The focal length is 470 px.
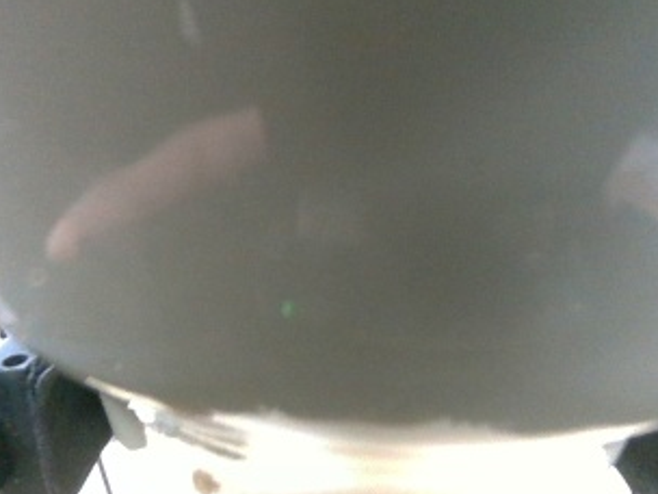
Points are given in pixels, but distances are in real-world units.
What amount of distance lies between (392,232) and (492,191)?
1.1 cm

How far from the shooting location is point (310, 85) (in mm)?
45

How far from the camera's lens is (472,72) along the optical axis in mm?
44

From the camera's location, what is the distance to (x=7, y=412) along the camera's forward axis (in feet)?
0.22

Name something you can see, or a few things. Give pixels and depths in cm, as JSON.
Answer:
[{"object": "jug", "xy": [332, 196], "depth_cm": 4.8}]

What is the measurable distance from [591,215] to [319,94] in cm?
3.1

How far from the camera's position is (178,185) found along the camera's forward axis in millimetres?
49

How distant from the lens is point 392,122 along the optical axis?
46mm

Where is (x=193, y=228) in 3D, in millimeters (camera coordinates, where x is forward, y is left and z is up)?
(51, 15, 2)

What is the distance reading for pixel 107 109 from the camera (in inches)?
1.88

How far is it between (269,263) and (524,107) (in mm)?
30

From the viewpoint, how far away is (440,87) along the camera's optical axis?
4.5 centimetres

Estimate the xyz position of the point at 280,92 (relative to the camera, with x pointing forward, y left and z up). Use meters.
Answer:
(0.045, 0.005, 0.015)

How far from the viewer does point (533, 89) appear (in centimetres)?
4.5

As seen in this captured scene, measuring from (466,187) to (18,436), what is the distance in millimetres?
73
